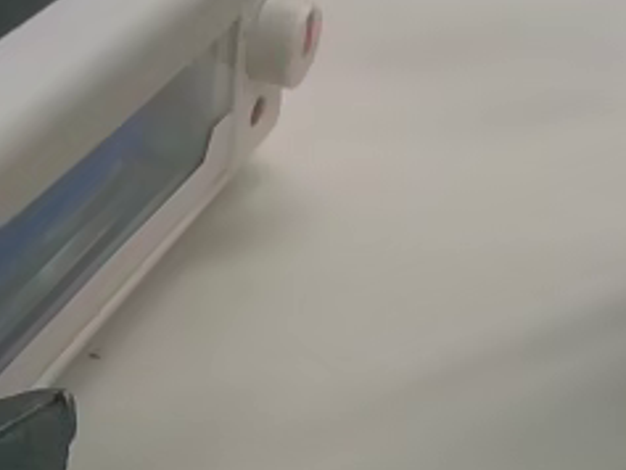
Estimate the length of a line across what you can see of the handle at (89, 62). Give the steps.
True size ≈ 3.0 cm
Endpoints: (46, 9), (130, 114)
Size in pixels = √((130 - 46)² + (114 - 9)²) = 134 px
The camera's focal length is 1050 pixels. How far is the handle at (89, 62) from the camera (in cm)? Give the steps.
Depth = focal length × true size / size in pixels = 1050 × 3.0 / 134 = 23.5 cm
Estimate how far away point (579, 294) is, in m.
0.43
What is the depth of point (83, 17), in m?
0.24
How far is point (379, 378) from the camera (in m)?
0.39
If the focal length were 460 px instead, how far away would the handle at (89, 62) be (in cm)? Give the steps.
Depth = focal length × true size / size in pixels = 460 × 3.0 / 134 = 10.3 cm
